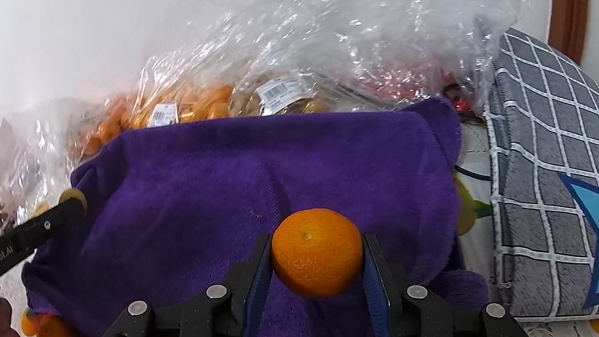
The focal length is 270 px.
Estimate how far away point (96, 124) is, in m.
0.295
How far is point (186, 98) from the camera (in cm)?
28.9
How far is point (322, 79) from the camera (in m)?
0.251
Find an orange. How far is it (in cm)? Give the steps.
Pixel: (317, 246)
Edges: (271, 252), (362, 252)
Apparent span = 362 − 271 = 91 px
Actual span ≈ 3.7 cm
Depth = focal length × actual span ÷ apparent span = 270 × 3.7 ÷ 91 = 11.0 cm
